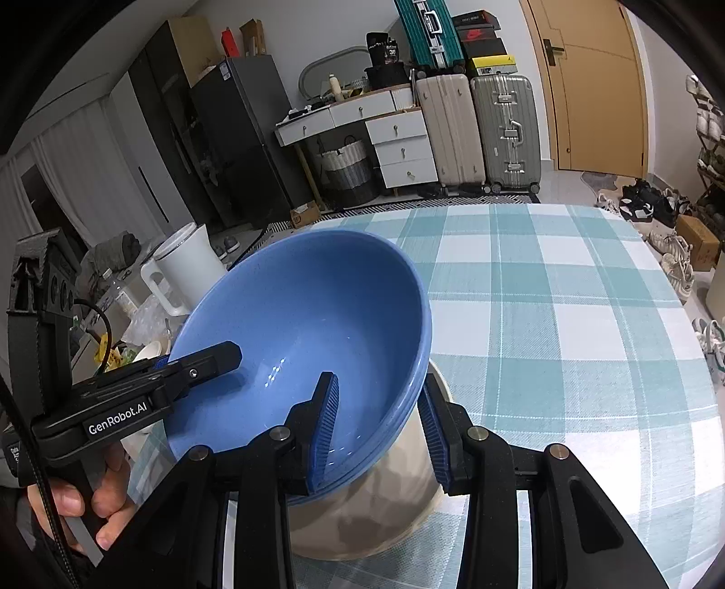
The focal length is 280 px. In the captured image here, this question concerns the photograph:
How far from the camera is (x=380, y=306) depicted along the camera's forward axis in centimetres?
18.0

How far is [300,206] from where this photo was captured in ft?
7.384

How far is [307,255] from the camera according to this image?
0.207m

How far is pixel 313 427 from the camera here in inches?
3.12

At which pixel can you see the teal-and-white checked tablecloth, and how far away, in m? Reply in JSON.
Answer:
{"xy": [566, 317], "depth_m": 0.272}

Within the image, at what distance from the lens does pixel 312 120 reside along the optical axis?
161.8 cm

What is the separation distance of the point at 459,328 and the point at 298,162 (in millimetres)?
2374

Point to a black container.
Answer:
[385, 50]

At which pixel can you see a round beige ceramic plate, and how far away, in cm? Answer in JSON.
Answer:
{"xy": [376, 508], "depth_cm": 17.7}

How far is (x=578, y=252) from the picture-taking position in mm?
341

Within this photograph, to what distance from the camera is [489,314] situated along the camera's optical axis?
0.314 m

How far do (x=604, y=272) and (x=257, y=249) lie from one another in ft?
7.306

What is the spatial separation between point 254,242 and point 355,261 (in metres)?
2.328

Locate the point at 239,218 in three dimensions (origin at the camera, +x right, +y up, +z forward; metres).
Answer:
(-1.463, 0.996, 2.608)

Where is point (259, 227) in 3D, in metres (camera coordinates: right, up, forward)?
(-1.130, 0.808, 2.447)

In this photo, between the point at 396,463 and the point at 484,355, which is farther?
the point at 484,355

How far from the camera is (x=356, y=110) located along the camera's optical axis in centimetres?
150.5

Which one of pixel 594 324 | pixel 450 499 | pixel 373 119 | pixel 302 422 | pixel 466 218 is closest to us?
pixel 302 422

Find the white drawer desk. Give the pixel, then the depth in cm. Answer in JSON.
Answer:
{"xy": [360, 114], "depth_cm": 152.7}

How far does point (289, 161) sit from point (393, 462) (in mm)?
2450

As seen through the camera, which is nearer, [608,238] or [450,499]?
[450,499]
